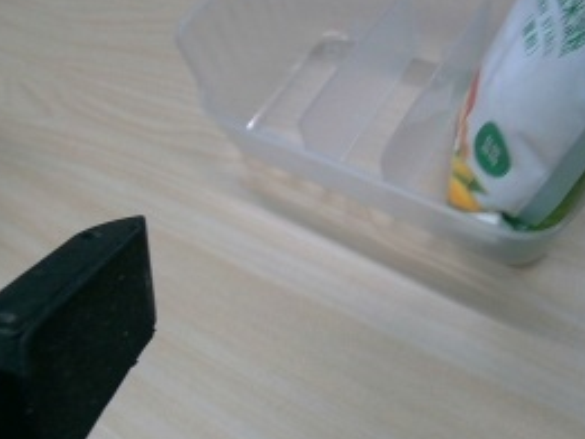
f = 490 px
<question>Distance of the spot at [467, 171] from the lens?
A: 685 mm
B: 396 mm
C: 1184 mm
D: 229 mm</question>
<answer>D: 229 mm</answer>
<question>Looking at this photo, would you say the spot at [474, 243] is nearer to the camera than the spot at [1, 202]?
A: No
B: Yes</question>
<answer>B: Yes</answer>
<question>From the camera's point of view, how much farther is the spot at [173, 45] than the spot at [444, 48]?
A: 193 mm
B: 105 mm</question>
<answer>B: 105 mm</answer>
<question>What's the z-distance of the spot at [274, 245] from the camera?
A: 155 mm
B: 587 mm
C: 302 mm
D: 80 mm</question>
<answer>C: 302 mm</answer>
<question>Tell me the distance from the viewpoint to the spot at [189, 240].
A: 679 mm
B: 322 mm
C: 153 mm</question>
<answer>B: 322 mm</answer>
